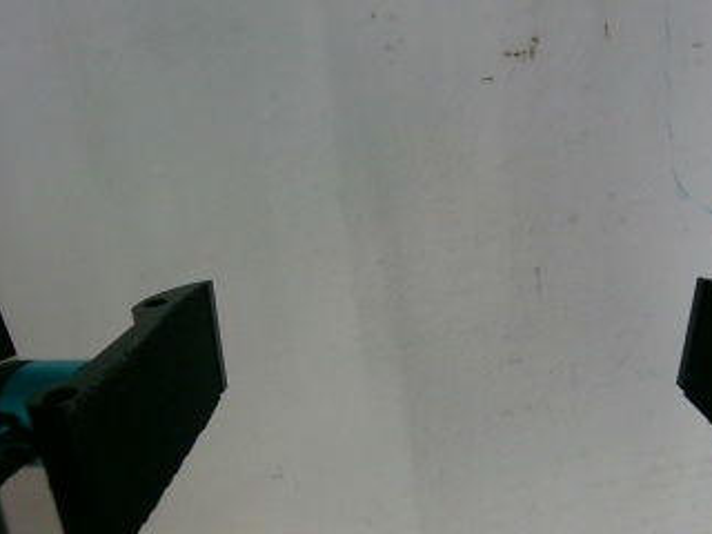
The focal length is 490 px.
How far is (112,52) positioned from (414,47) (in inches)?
4.67

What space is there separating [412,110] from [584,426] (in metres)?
0.171

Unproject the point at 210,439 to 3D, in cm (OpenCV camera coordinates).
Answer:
(-6.9, 8.2, 23.7)

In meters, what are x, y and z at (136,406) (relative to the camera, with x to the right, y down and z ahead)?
(-0.032, 0.020, 0.074)

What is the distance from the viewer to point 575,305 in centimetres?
21.4

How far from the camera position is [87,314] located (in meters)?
0.224

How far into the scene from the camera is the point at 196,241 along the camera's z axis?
0.214 meters

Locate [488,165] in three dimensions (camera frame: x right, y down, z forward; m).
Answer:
(0.056, -0.043, 0.200)

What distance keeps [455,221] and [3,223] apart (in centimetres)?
19.1

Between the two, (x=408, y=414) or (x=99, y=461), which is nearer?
(x=99, y=461)

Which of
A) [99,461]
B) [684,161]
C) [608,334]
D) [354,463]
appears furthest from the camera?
[354,463]

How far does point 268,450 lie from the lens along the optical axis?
0.238 metres

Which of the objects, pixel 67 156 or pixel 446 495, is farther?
pixel 446 495

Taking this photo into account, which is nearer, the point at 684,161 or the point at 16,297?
the point at 684,161

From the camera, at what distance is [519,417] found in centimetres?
22.9

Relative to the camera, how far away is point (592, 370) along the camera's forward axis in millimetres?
222

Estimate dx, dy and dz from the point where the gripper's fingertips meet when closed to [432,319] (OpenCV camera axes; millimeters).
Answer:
(17, 17, 107)

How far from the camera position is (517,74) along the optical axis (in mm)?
191

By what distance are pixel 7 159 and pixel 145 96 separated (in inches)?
2.49

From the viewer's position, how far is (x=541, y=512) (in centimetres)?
24.2

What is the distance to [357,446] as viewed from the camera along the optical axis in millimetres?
236

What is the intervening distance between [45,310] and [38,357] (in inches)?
0.91

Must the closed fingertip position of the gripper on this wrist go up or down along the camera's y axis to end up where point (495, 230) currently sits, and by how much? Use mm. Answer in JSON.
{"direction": "up", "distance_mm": 22}

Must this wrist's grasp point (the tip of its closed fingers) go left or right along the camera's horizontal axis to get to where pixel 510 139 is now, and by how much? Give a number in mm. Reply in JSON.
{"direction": "right", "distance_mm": 46}

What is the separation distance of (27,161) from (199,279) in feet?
0.269

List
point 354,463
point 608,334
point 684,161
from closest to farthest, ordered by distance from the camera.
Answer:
point 684,161 → point 608,334 → point 354,463

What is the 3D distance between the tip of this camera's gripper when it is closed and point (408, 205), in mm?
100
